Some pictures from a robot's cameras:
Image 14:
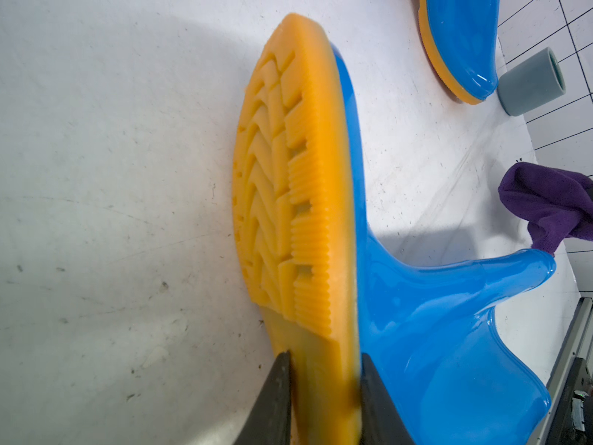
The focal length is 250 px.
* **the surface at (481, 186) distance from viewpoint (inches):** 11.9
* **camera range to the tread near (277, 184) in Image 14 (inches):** 3.0
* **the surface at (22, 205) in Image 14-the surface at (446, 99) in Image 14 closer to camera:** surface at (22, 205) in Image 14
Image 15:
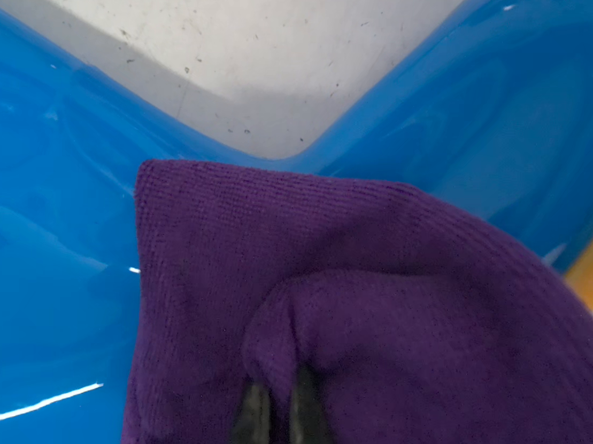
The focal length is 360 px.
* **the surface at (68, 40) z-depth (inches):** 4.4
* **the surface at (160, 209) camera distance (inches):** 3.8
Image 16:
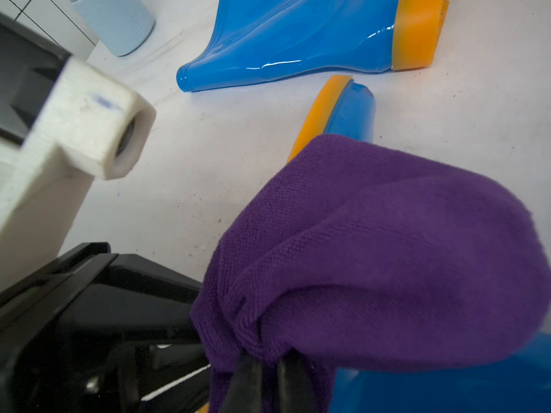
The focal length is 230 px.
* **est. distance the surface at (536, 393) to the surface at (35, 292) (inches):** 8.8
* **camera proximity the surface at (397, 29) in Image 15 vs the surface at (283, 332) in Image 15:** surface at (283, 332) in Image 15
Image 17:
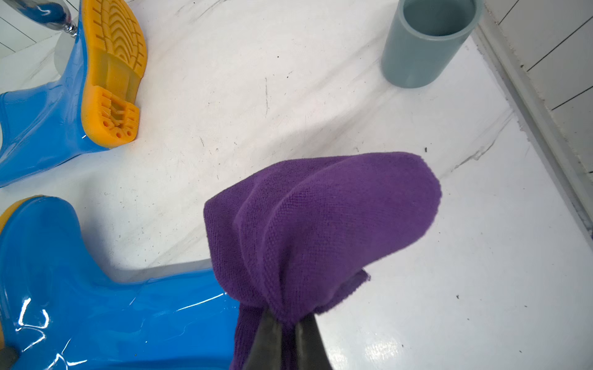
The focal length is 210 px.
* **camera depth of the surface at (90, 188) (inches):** 12.5
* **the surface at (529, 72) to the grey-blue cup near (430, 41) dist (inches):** 8.6
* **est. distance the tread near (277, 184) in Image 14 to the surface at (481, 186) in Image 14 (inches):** 13.1
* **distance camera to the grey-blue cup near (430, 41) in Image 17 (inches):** 7.8
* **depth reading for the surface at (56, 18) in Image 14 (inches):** 4.5
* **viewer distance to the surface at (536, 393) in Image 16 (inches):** 4.6
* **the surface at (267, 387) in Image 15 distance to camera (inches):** 3.5
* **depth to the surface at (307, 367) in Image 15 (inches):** 3.4
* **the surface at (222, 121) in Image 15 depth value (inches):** 5.2
